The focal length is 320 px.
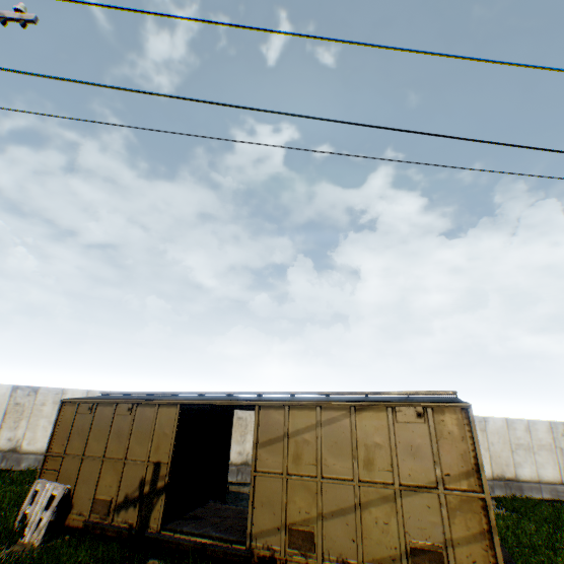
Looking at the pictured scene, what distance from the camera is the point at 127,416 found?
1048cm

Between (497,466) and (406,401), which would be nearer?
(406,401)

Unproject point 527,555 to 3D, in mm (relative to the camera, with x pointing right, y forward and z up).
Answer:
(7145, 9693, -7921)

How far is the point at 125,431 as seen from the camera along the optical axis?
1029 cm

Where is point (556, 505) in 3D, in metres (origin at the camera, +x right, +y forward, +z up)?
(12.10, 14.62, -9.84)

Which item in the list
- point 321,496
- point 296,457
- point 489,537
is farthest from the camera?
point 296,457

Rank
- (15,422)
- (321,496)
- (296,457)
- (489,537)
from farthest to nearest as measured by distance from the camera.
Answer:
1. (15,422)
2. (296,457)
3. (321,496)
4. (489,537)

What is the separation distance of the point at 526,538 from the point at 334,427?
870cm

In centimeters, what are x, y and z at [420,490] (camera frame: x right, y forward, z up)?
(289, 691, -433)

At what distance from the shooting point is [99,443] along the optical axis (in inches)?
412

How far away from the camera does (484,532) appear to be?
633 cm

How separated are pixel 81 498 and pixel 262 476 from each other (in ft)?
19.5

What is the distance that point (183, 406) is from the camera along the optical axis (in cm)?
1330

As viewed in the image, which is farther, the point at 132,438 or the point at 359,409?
the point at 132,438

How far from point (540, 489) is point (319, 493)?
1623cm

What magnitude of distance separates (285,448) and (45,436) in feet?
47.3

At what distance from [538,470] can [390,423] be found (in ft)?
51.4

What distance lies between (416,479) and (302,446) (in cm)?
259

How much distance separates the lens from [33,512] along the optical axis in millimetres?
9756

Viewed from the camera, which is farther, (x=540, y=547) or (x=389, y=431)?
(x=540, y=547)

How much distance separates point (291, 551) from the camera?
7427 mm

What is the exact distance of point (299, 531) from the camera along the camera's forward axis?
746 centimetres

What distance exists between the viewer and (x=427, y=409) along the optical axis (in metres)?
7.40
